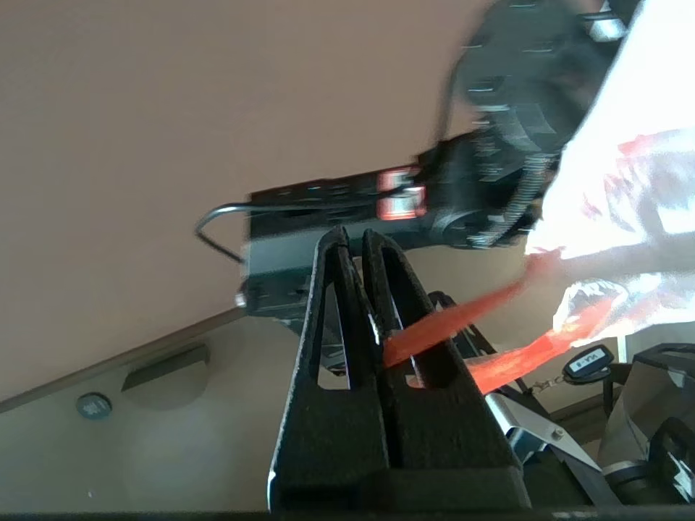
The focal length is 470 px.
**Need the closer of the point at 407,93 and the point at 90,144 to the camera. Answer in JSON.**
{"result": "point at 90,144"}

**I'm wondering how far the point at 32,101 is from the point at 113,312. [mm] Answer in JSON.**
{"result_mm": 346}

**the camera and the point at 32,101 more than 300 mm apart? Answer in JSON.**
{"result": true}

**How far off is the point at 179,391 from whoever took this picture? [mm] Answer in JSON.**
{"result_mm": 882}

